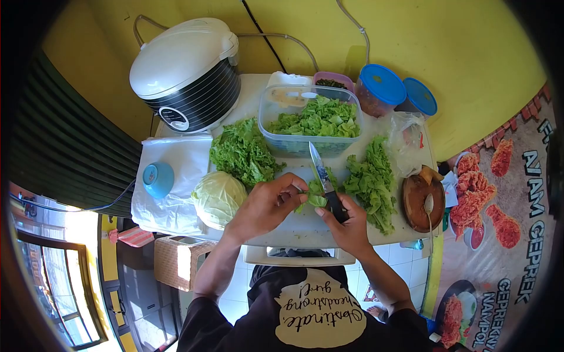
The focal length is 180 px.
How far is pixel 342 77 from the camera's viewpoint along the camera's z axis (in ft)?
1.492

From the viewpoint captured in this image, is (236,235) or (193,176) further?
(193,176)

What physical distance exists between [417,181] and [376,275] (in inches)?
11.15

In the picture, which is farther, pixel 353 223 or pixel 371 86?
pixel 371 86

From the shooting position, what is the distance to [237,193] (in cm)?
34.1

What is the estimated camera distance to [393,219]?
40.5 cm

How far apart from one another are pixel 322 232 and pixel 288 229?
0.263ft

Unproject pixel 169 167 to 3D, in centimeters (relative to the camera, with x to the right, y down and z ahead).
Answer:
(-31.2, -1.7, 41.5)

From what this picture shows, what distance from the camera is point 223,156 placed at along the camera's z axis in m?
0.361

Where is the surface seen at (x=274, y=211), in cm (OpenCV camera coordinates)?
(-1.8, 5.7, 26.8)

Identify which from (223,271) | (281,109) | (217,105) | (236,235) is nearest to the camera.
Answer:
(236,235)

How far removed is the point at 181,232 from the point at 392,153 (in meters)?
0.540

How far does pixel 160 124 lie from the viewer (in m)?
0.453

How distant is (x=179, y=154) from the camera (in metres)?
0.420

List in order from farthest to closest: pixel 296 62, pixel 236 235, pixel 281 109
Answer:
pixel 296 62, pixel 281 109, pixel 236 235

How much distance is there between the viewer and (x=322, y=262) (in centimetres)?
39.5

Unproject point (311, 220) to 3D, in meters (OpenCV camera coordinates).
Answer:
(0.058, 0.108, 0.399)

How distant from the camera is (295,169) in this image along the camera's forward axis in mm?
427

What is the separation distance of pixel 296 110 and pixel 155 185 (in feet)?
1.391

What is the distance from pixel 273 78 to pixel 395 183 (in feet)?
1.459

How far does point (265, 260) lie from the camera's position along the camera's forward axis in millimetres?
397

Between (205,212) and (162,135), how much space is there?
324 millimetres
